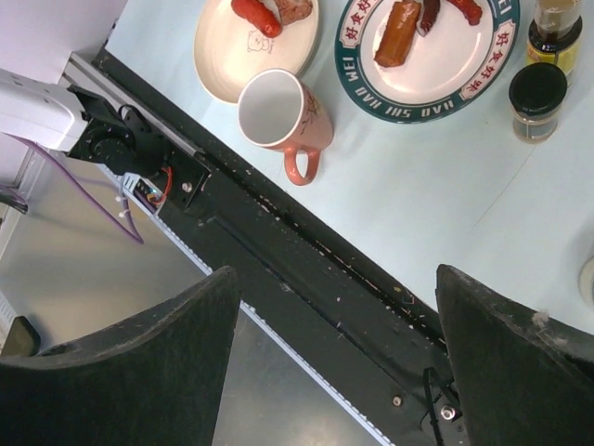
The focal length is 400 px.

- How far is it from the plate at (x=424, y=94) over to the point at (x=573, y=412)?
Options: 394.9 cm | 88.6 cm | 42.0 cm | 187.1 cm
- 42.0 cm
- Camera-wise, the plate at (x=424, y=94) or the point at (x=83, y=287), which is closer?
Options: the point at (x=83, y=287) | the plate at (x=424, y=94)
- the plate at (x=424, y=94)
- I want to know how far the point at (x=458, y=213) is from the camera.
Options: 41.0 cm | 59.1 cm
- 41.0 cm
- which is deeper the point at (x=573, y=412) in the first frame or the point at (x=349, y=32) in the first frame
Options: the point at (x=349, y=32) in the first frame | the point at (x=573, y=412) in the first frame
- the point at (x=349, y=32) in the first frame
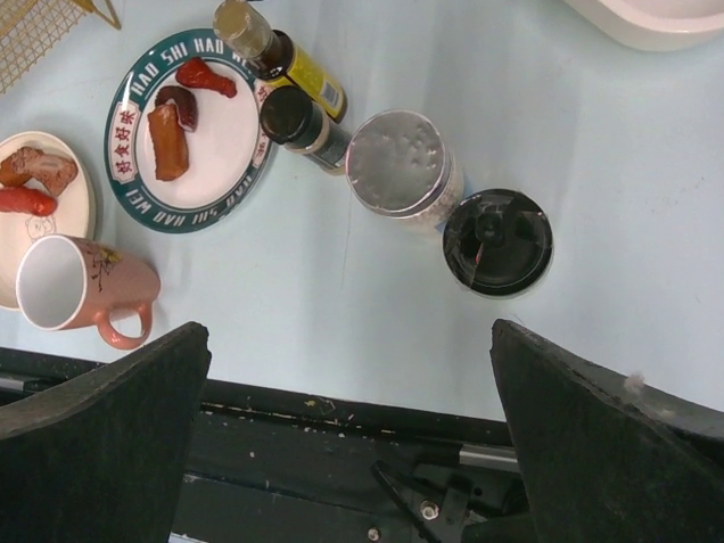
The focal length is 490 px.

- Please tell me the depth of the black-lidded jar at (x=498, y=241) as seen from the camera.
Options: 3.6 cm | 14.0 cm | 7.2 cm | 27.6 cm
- 27.6 cm
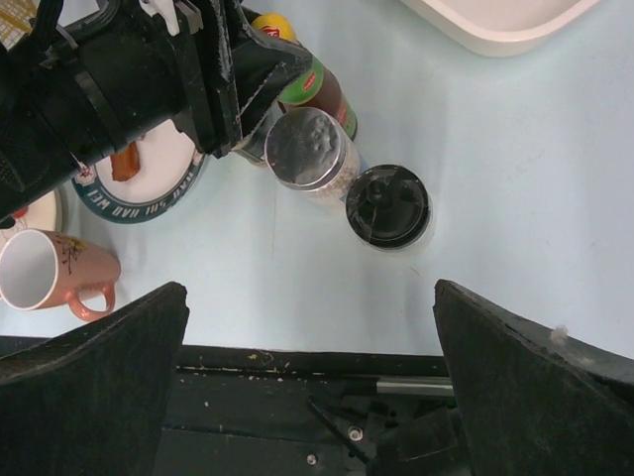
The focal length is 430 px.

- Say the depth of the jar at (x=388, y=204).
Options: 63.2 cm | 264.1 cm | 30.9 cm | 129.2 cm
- 30.9 cm
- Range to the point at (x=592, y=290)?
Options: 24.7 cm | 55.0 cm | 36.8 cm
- 36.8 cm
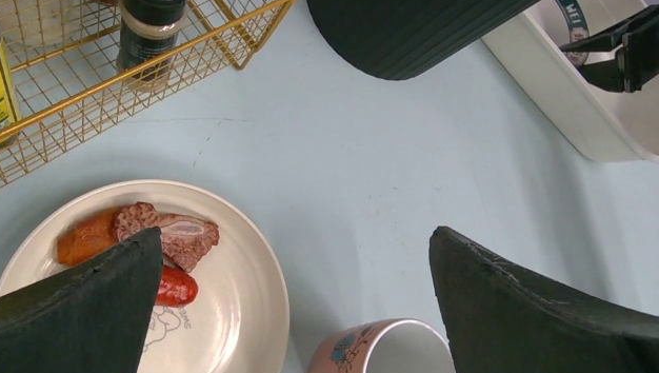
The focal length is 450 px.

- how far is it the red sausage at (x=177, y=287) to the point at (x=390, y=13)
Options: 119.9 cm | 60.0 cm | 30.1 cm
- 30.1 cm
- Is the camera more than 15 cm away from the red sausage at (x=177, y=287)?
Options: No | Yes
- Yes
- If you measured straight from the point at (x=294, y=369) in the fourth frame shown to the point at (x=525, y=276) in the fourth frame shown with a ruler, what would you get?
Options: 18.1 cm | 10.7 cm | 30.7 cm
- 30.7 cm
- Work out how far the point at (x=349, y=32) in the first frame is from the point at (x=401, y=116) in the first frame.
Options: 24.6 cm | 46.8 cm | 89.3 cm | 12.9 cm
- 12.9 cm
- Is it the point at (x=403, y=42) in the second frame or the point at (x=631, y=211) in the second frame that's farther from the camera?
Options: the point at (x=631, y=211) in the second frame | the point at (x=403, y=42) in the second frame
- the point at (x=403, y=42) in the second frame
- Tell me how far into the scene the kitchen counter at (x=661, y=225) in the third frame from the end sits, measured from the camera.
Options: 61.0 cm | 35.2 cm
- 35.2 cm
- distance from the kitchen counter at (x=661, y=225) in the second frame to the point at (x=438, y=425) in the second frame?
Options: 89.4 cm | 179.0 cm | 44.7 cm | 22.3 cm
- 22.3 cm
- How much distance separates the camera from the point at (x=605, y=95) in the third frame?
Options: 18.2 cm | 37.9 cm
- 37.9 cm
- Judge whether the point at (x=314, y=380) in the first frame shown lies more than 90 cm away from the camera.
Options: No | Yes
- No
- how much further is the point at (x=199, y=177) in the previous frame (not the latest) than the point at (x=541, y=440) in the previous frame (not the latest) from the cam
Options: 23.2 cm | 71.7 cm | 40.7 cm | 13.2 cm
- 40.7 cm
